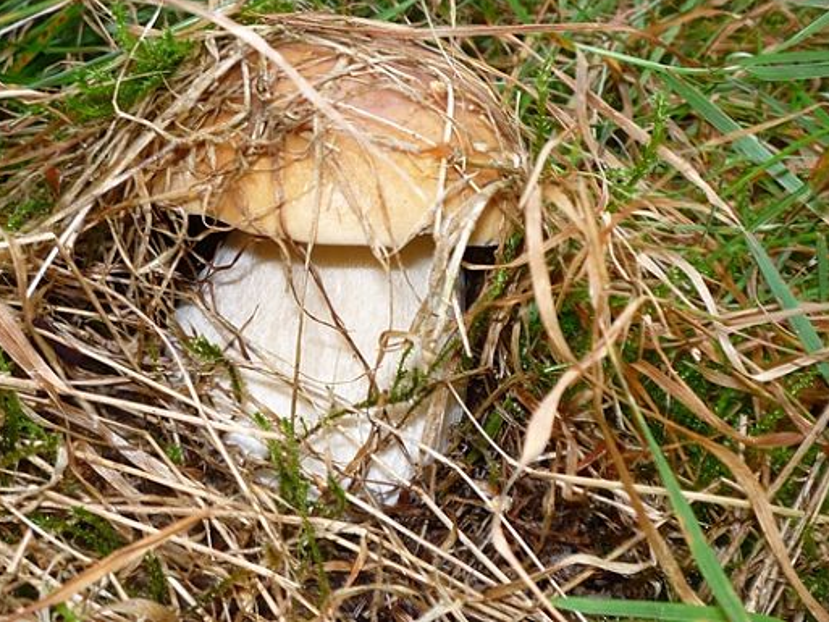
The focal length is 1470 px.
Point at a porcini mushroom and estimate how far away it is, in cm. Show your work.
Location: (341, 241)
Edges: (315, 474), (361, 47)
Apparent size = sqrt((361 - 315)^2 + (474 - 47)^2) = 429 px
Real size ≈ 12.1 cm
Depth = focal length * real size / apparent size = 1470 * 12.1 / 429 = 41.5 cm
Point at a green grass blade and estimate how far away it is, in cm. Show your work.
Location: (694, 530)
Edges: (629, 398), (737, 621)
Apparent size = sqrt((737 - 629)^2 + (621 - 398)^2) = 248 px
Real size ≈ 5.8 cm
Depth = focal length * real size / apparent size = 1470 * 5.8 / 248 = 34.4 cm
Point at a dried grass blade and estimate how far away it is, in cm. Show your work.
Location: (564, 382)
Edges: (521, 464), (637, 298)
Apparent size = sqrt((637 - 521)^2 + (464 - 298)^2) = 203 px
Real size ≈ 4.7 cm
Depth = focal length * real size / apparent size = 1470 * 4.7 / 203 = 34.0 cm
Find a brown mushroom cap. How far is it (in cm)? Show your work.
Location: (357, 152)
Edges: (170, 172), (513, 136)
Apparent size = sqrt((513 - 170)^2 + (172 - 136)^2) = 345 px
Real size ≈ 9.4 cm
Depth = focal length * real size / apparent size = 1470 * 9.4 / 345 = 40.1 cm
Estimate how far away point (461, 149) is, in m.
0.410
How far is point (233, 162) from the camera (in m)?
0.403
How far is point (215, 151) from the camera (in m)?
0.411
